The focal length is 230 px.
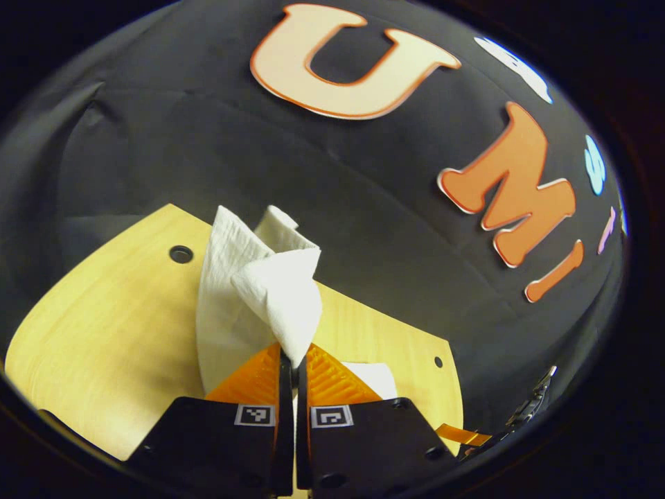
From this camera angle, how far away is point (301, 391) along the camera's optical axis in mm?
82

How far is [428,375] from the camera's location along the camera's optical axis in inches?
18.47

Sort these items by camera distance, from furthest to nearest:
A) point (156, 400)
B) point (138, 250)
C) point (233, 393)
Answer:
point (138, 250), point (156, 400), point (233, 393)

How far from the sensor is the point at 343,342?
0.42 m

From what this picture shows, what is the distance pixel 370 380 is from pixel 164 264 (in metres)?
0.48

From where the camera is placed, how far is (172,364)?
0.699ft

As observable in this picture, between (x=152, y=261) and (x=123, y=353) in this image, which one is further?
(x=152, y=261)

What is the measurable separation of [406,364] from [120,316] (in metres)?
0.60

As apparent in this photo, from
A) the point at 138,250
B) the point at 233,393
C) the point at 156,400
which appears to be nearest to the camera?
the point at 233,393

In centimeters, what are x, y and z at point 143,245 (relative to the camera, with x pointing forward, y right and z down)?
(30.5, -35.0, -1.0)

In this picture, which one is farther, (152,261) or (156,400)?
(152,261)

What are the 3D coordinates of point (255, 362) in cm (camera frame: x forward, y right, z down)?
(10.3, -4.0, 7.2)

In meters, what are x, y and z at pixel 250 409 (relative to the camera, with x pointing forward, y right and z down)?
(0.057, -0.027, 0.067)

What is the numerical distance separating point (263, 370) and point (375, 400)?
0.195 ft

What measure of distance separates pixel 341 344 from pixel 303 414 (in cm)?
37.7

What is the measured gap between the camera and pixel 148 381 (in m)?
0.17

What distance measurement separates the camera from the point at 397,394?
0.38m

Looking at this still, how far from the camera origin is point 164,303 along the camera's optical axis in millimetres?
272

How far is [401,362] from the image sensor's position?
45.6 cm

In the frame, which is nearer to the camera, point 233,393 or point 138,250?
point 233,393

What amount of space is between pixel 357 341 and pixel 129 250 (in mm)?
510

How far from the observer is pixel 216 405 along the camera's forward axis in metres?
0.05

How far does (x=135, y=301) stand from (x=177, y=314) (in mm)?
79
